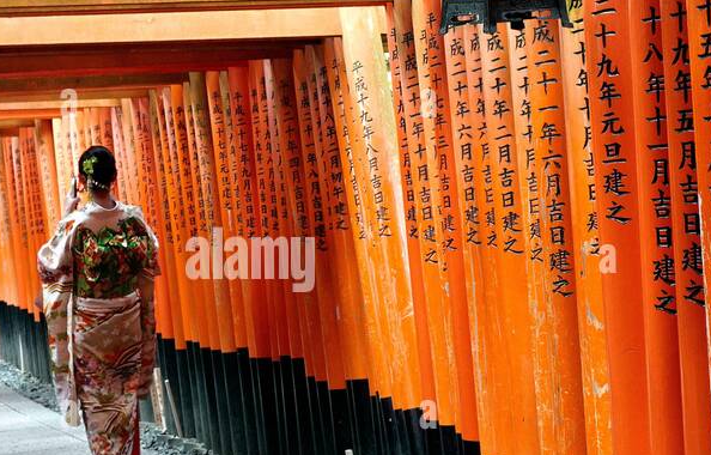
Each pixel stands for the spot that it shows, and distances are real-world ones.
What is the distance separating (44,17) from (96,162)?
102 centimetres

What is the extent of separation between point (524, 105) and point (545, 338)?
82 centimetres

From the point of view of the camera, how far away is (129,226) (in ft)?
28.0

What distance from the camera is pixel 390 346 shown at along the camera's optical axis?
7659 millimetres

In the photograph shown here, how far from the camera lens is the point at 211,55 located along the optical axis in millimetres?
9422

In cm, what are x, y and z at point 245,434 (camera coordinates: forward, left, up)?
(1092, 87, -165)

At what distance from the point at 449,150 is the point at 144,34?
2.35 metres

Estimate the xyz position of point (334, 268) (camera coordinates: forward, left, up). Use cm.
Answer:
(874, 13, -26)

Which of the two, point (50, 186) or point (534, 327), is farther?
point (50, 186)

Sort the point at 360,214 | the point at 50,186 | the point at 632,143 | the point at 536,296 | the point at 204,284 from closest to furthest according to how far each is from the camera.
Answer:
1. the point at 632,143
2. the point at 536,296
3. the point at 360,214
4. the point at 204,284
5. the point at 50,186

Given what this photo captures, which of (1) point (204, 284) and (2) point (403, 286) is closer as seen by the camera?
(2) point (403, 286)

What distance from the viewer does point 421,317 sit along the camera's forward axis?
23.2 ft

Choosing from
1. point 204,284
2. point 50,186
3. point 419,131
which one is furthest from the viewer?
point 50,186

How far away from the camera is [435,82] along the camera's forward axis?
20.8 ft

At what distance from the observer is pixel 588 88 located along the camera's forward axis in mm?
4349

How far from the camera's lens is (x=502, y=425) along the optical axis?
554 cm

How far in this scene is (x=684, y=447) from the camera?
13.0 ft

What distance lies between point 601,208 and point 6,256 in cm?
1574

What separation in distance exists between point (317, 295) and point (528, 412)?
13.2 feet

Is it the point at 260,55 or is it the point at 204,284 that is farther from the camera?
the point at 204,284

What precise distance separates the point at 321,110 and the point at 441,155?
8.22 ft

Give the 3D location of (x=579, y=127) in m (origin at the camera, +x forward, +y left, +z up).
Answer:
(4.52, -0.71, 0.32)

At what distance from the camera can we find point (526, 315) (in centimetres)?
526
